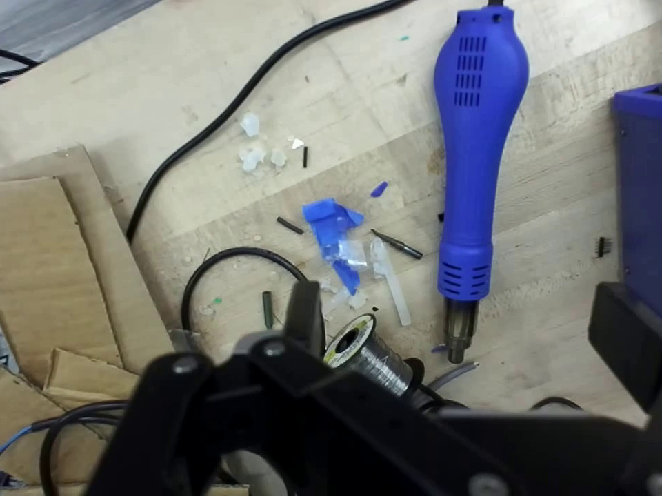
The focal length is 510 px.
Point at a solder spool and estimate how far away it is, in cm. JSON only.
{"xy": [361, 353], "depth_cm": 34.9}
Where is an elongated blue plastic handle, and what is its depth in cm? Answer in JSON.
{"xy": [480, 73], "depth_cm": 28.8}
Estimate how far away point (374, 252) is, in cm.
36.5
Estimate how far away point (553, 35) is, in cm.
32.0
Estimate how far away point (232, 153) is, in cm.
34.6
